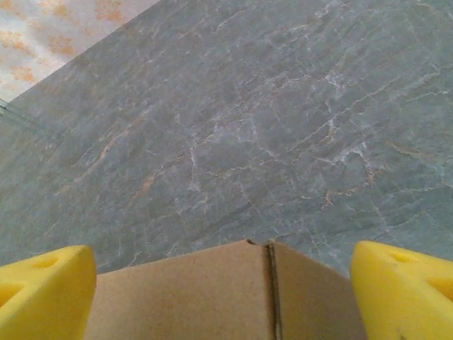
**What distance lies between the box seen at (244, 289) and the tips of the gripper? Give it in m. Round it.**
~0.01m

